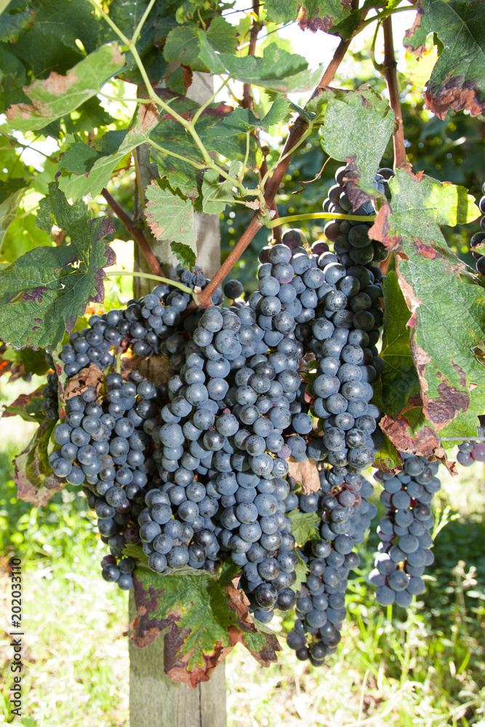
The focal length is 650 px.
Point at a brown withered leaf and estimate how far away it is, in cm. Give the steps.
Location: (195, 621)
Edges: (134, 596), (275, 656)
Apparent span = √((275 − 134)² + (656 − 596)²) = 153 px
Real span ≈ 8.6 cm
Distance = focal length × real span / apparent span = 650 × 8.6 / 153 = 36.5 cm
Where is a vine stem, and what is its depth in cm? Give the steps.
Location: (394, 94)
Edges: (385, 18), (401, 168)
Apparent span = √((401 − 385)² + (168 − 18)²) = 151 px
Real span ≈ 8.9 cm
Distance = focal length × real span / apparent span = 650 × 8.9 / 151 = 38.3 cm
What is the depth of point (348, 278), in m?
0.341
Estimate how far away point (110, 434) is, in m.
0.382
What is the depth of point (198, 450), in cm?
33.7
